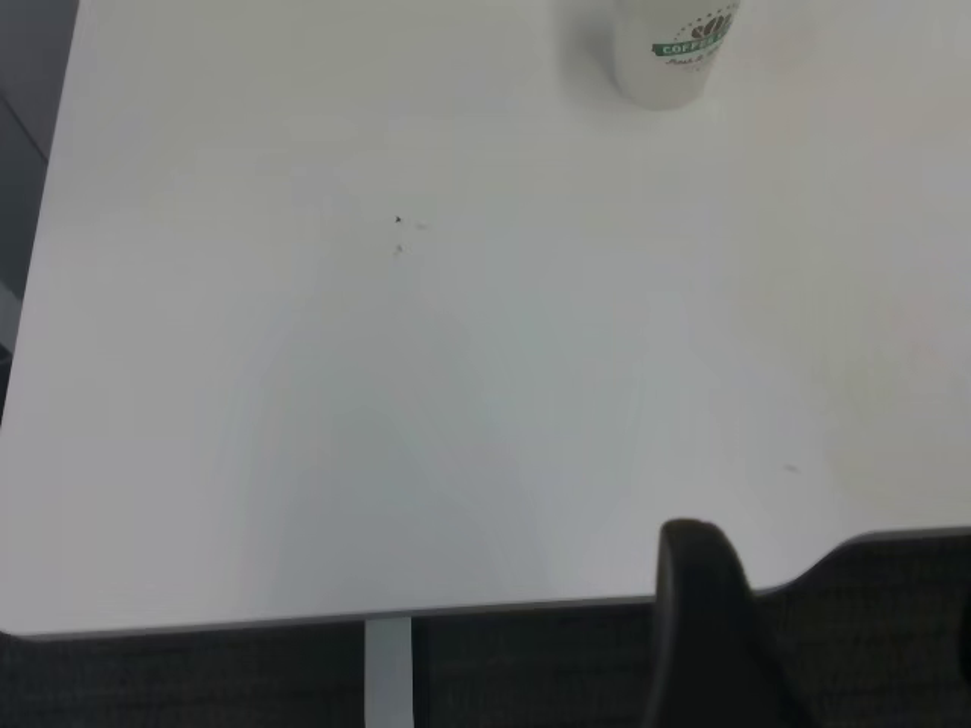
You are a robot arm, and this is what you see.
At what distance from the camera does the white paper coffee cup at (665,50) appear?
552 mm
